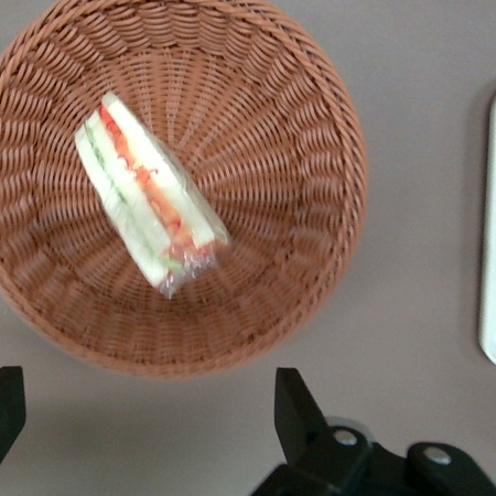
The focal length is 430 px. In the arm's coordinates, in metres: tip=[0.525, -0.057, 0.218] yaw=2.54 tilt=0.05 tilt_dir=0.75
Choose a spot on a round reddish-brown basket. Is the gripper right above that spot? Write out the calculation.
Round reddish-brown basket: at (217, 71)
Going straight down, the gripper lands at: (164, 298)
Gap right in the image ≈ 0.038 m
Gap up in the image ≈ 0.140 m
Image right, in the arm's axes = (cos(yaw), sin(yaw)) = (cos(2.54), sin(2.54)) = (-0.824, 0.566)
Image up, in the arm's axes = (-sin(yaw), cos(yaw)) = (-0.566, -0.824)
Move = gap right × image right + gap up × image up = 0.038 × (-0.824, 0.566) + 0.140 × (-0.566, -0.824) = (-0.111, -0.094) m
Goal = tip + move = (0.525, -0.057) + (-0.111, -0.094) = (0.414, -0.151) m
Distance to move = √((-0.111)² + (-0.094)²) = 0.145 m
Lined up (within 0.02 m)? 0.145 ≥ 0.02, so no
